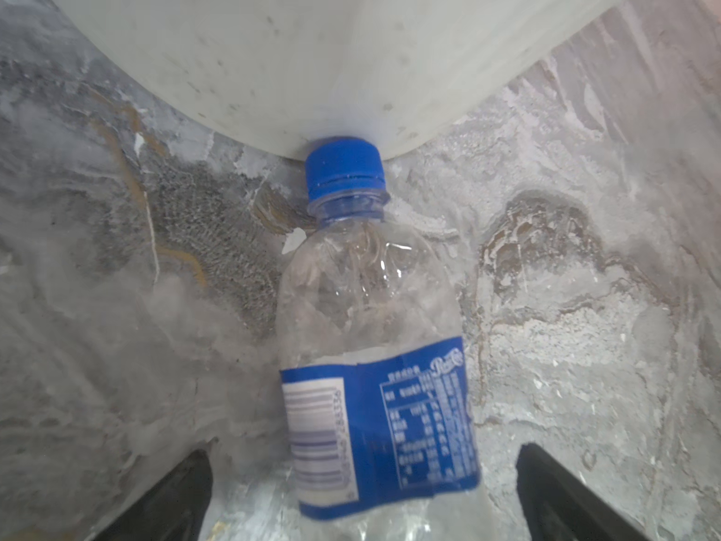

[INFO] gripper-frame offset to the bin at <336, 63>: left: 5mm / up: 100mm / forward: 33mm
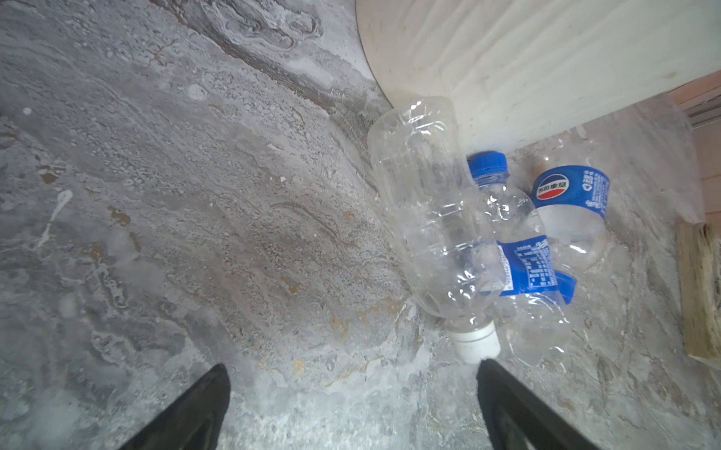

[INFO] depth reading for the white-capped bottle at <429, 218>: 155mm
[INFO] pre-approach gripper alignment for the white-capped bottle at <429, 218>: right: 49mm / up: 25mm
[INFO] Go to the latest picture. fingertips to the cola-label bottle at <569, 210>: 237mm
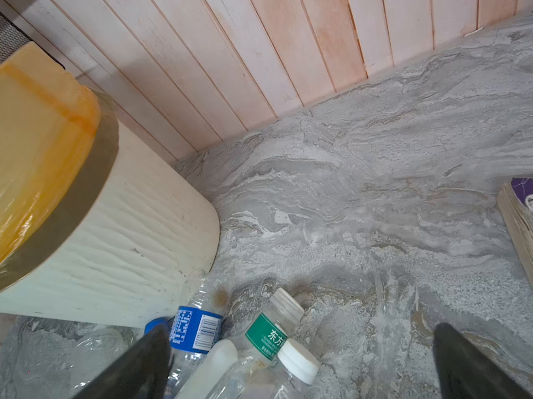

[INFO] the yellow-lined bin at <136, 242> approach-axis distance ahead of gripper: 191mm
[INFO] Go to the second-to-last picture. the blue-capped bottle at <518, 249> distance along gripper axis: 110mm
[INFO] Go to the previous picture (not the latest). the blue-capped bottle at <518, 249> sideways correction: right: 134mm
